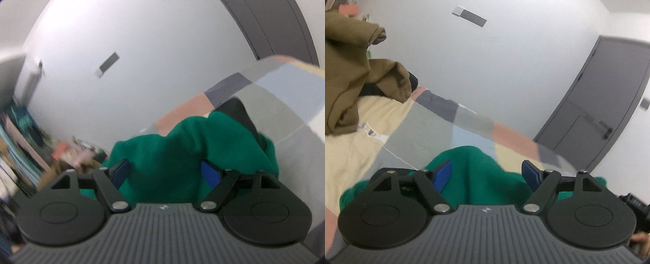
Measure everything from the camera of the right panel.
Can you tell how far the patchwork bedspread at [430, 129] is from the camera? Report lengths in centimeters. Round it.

~43 centimeters

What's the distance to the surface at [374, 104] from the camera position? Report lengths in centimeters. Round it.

~36 centimeters

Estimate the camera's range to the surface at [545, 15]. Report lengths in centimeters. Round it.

~123 centimeters

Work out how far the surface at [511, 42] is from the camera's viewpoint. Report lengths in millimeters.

~1371 millimeters

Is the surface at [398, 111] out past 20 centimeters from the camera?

Yes

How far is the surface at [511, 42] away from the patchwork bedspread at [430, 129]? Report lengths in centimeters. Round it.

~136 centimeters

